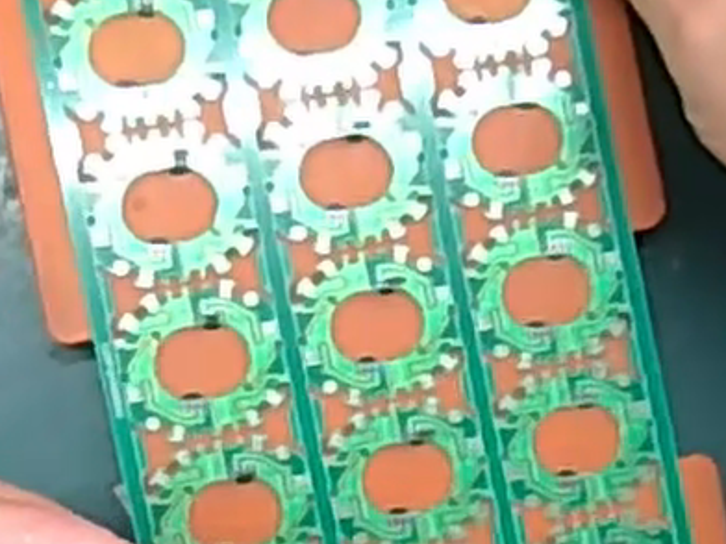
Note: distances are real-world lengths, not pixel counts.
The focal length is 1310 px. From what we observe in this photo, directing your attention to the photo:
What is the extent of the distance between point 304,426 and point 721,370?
104mm

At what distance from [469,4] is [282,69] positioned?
44 millimetres

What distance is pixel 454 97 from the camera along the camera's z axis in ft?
0.96

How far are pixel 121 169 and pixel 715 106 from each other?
0.402 feet

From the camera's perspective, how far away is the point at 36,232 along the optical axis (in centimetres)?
27.9

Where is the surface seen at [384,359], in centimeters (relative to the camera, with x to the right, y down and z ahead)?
(0.5, 2.0, 28.7)

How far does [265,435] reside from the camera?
281 mm

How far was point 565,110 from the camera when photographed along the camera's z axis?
29.6 cm

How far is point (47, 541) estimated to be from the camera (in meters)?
0.21

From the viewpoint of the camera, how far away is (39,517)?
21.2cm

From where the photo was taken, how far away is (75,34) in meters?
0.28

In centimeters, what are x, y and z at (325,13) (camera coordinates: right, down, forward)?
(-0.8, -5.5, 29.1)

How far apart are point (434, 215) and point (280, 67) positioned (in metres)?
0.05

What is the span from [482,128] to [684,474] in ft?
0.29

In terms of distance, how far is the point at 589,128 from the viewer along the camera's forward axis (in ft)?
0.97

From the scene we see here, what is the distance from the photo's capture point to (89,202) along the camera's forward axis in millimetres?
280

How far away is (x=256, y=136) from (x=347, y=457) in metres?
0.07

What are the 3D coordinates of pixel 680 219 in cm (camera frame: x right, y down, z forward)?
(7.5, -1.2, 31.6)
